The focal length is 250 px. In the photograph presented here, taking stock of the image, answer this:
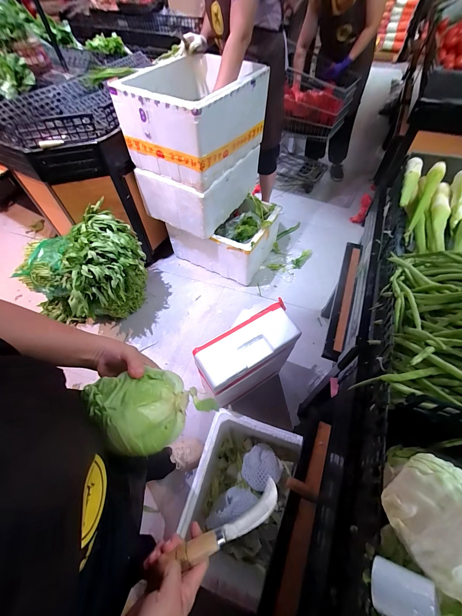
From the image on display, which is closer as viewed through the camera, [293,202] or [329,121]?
[329,121]

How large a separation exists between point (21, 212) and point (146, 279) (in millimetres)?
1288

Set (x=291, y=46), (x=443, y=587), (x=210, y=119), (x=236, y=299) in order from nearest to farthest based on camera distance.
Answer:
(x=443, y=587) → (x=210, y=119) → (x=236, y=299) → (x=291, y=46)

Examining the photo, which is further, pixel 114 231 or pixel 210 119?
pixel 114 231

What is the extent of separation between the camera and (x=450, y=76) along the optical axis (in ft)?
3.827

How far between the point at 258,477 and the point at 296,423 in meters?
0.330

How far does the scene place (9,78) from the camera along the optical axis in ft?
3.639

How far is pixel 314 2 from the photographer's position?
65.23 inches

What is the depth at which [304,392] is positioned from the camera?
120.8 centimetres

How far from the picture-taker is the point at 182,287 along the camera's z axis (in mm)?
1566

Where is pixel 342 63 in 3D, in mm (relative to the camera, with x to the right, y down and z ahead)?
(773, -1686, 1732)

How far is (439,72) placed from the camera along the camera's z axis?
1.184 meters

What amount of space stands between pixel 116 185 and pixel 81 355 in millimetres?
1108

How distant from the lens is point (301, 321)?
4.665 feet

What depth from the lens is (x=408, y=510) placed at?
0.886 ft

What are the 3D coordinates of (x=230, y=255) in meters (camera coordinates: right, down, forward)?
(-0.001, -0.301, 1.428)

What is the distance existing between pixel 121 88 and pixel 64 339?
1.131 meters

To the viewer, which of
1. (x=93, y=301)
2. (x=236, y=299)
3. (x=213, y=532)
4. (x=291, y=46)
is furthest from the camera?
(x=291, y=46)

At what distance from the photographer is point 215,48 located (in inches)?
51.02

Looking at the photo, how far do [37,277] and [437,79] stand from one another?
2.123 m

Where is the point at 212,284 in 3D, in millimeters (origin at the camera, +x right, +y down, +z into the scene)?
(-119, -148, 1585)

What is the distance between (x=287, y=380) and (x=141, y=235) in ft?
3.792

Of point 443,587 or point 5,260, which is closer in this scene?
point 443,587
